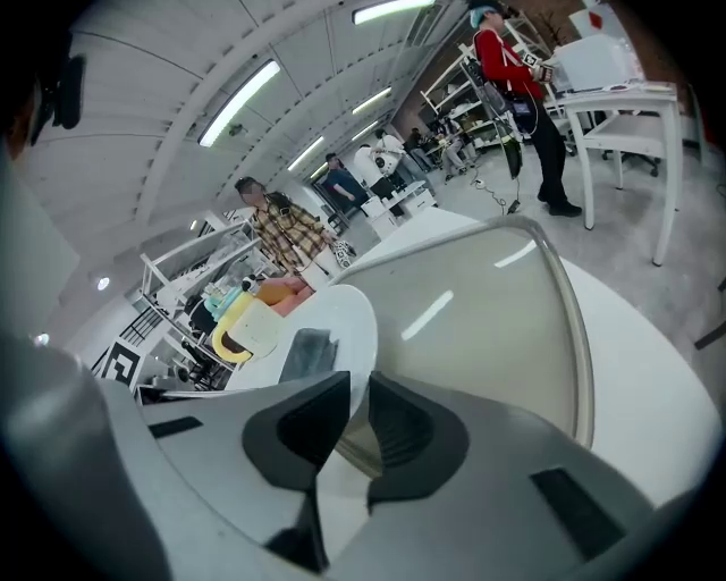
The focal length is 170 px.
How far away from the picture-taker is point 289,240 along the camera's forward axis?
1.340 metres

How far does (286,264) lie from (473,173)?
3295mm

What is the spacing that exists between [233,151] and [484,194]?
4485mm

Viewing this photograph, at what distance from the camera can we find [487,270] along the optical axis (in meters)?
0.128

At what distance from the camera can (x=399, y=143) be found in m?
2.537

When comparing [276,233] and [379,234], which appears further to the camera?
[379,234]

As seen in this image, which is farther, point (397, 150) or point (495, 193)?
point (397, 150)

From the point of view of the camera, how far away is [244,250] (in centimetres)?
220.1

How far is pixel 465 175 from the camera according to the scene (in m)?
2.495

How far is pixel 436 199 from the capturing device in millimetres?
2559

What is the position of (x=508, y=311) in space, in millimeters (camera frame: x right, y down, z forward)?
(102, 17, 98)

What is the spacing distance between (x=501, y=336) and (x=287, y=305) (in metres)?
1.850

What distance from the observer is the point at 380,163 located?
256.0 cm

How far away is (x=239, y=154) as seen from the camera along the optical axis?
2.640 meters

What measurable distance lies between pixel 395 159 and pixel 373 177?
637 millimetres

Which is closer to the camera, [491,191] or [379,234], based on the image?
[491,191]

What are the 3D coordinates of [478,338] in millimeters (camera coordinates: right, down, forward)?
(79, 35, 102)
